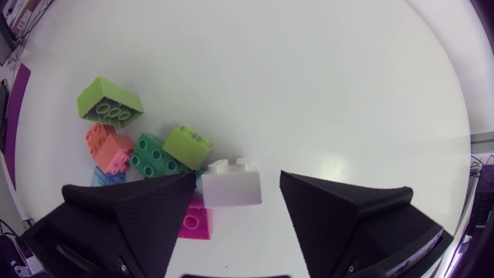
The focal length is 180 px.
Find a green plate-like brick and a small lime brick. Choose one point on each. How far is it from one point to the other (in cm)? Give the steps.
Green plate-like brick: pixel (158, 157), depth ≈ 13.1 cm
Small lime brick: pixel (187, 144), depth ≈ 12.1 cm
Gap in the image plane ≈ 3.1 cm
Depth gap = 13.1 − 12.1 = 1.0 cm
Total distance = √(gap in the image plane² + depth gap²) = √(3.1² + 1.0²) = 3.3 cm
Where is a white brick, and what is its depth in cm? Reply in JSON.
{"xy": [231, 185], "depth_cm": 9.3}
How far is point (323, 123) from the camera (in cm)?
15.6
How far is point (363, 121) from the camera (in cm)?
15.7
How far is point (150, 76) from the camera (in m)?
0.159
